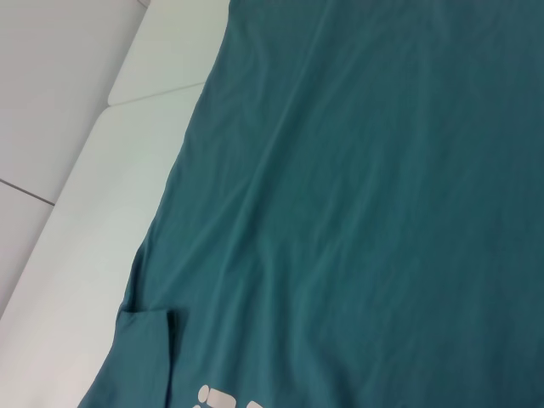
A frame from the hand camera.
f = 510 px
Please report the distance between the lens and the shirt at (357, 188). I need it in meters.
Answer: 0.386m
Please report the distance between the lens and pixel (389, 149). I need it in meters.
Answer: 0.382m
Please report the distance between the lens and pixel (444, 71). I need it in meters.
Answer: 0.380m
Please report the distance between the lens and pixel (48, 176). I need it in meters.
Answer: 0.832m
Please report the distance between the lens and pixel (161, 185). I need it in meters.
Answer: 0.614m
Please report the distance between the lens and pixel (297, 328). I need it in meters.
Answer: 0.370m
